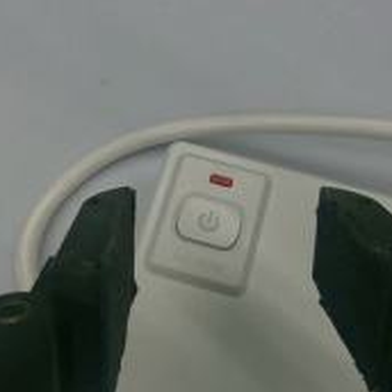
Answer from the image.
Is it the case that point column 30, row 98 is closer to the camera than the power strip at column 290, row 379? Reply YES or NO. NO
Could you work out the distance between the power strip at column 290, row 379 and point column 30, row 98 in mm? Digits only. 134
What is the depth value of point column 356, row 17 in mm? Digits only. 208
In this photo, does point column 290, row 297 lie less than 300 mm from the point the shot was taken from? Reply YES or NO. YES
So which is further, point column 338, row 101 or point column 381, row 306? point column 338, row 101
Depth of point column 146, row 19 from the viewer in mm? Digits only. 203
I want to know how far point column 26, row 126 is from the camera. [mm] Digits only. 182
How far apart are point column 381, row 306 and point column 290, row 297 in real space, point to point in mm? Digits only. 61
